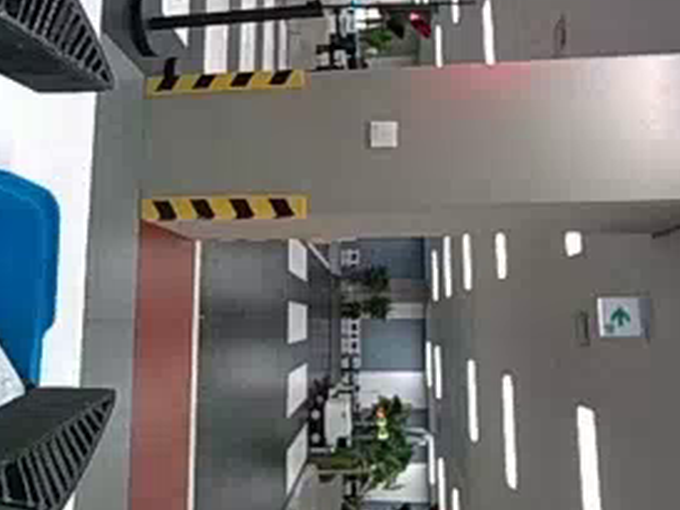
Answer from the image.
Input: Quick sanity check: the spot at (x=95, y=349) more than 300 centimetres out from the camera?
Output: No
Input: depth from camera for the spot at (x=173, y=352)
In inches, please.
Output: Approximately 120.3 inches
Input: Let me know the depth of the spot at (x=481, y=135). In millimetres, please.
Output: Approximately 2463 millimetres
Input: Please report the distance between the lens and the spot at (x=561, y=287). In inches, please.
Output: Approximately 185.1 inches
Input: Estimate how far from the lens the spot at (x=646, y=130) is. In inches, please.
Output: Approximately 95.0 inches
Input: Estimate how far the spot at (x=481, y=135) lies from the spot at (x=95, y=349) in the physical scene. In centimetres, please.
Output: Approximately 189.1 centimetres
